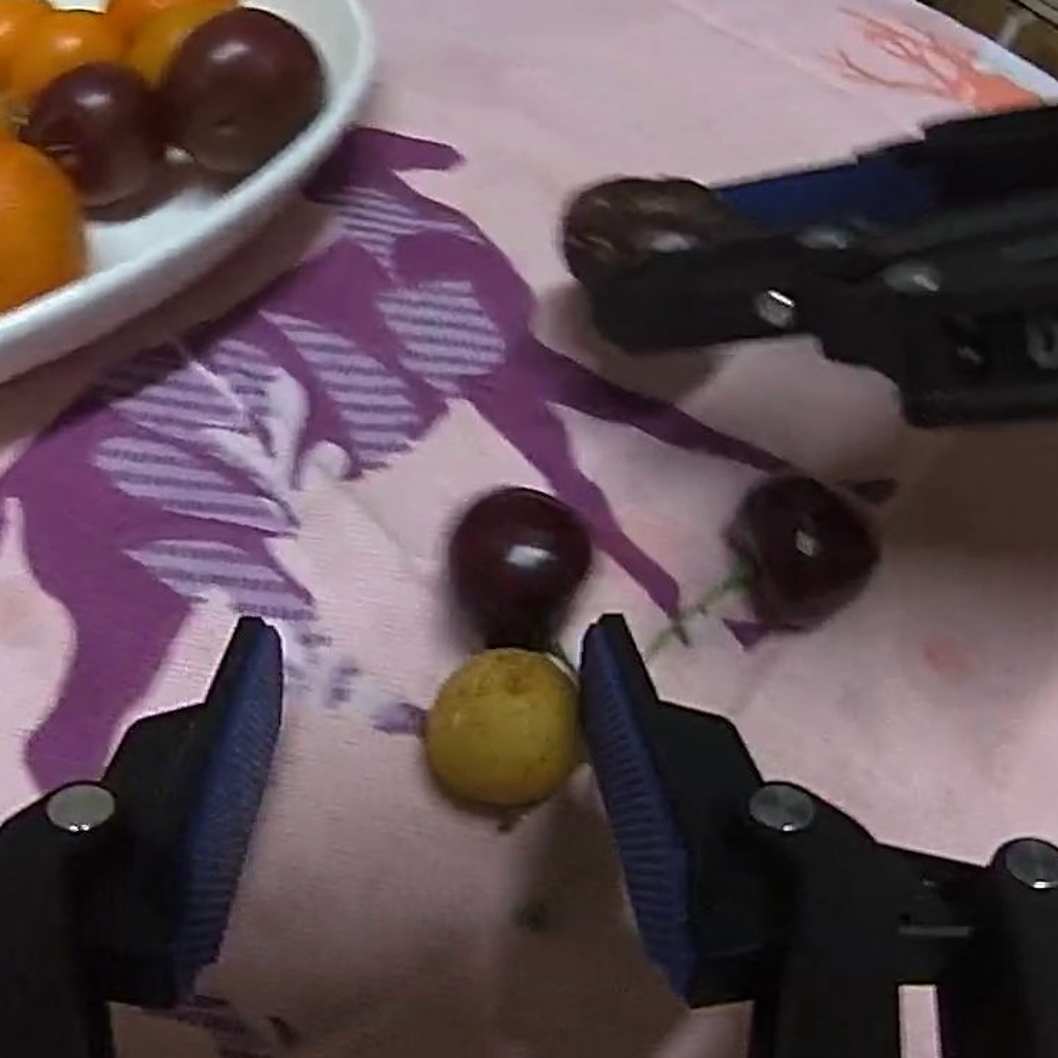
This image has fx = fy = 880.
To fit around the dark cherry at (513, 554), the fingers should spread 2 centimetres.
The vector from the dark cherry at (513, 554) to the orange fruit at (6, 236) has a length of 11 centimetres.
The camera is separated from the dark cherry at (513, 554) by 14 centimetres.
From the lens, the orange fruit at (6, 236) is about 15 centimetres away.
